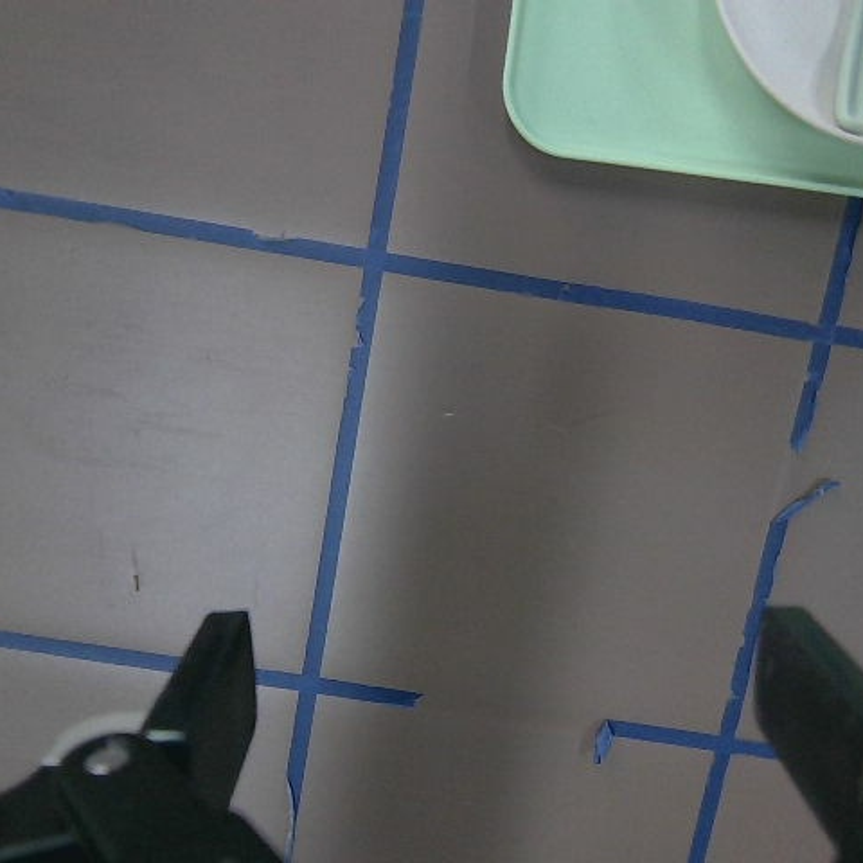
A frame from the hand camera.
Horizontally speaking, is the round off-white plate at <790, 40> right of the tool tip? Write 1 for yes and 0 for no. 1
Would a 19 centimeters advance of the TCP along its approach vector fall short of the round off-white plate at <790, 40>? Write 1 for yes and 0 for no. 1
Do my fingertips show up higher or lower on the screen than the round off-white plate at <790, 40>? lower
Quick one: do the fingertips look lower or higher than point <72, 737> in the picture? higher
